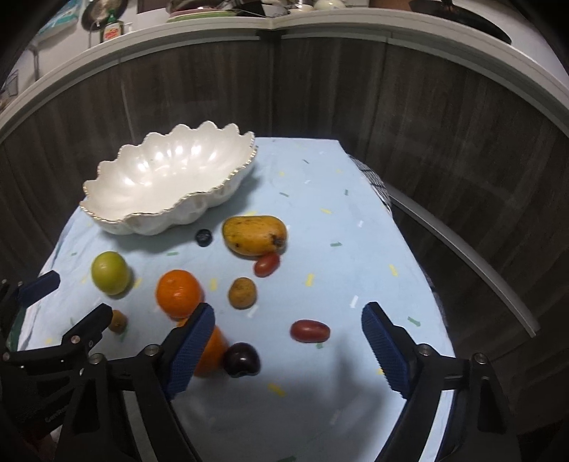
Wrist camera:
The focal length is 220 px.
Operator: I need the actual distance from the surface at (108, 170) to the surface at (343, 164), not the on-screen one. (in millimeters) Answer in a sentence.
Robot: Between the surface at (108, 170) and the surface at (343, 164), the distance is 423 millimeters.
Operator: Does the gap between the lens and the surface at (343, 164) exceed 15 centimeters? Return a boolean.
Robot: true
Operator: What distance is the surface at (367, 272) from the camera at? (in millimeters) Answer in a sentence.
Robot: The surface at (367, 272) appears at a camera distance of 221 millimeters.
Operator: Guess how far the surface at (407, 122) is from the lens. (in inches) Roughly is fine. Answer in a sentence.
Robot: Relative to the camera, the surface at (407, 122) sits at a depth of 13 inches.
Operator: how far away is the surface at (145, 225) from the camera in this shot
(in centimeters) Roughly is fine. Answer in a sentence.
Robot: Looking through the camera, the surface at (145, 225) is about 20 centimeters away.
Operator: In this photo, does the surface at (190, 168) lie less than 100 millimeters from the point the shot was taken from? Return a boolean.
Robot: false
